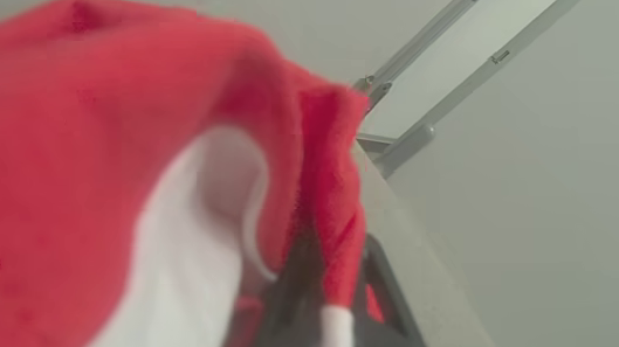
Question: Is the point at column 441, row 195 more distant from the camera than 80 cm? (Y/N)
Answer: Y

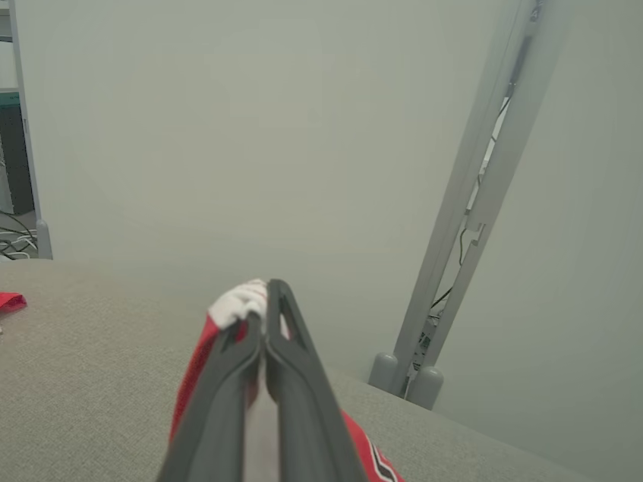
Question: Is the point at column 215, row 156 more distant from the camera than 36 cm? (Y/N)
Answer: Y

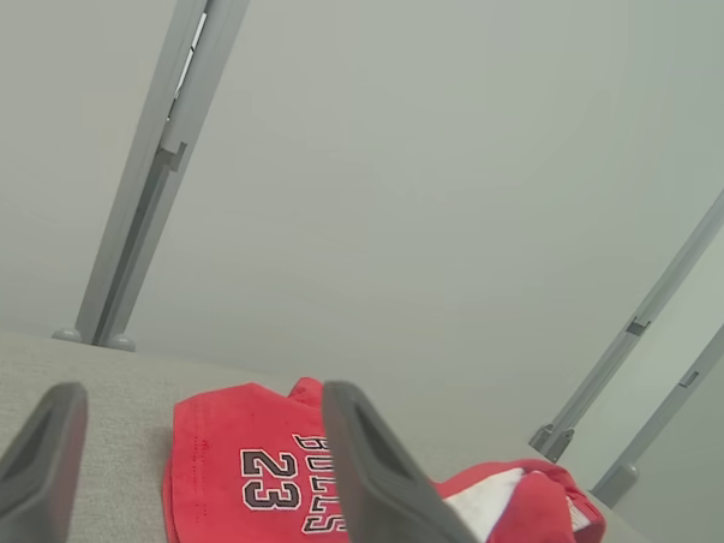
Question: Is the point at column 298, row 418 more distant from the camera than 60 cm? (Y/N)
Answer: N

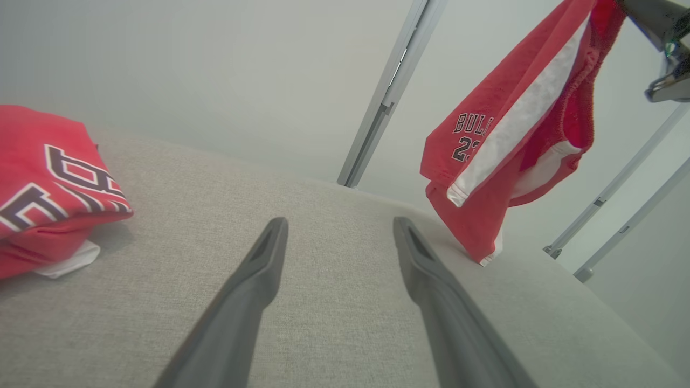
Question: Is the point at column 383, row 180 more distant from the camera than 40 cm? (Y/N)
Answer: Y

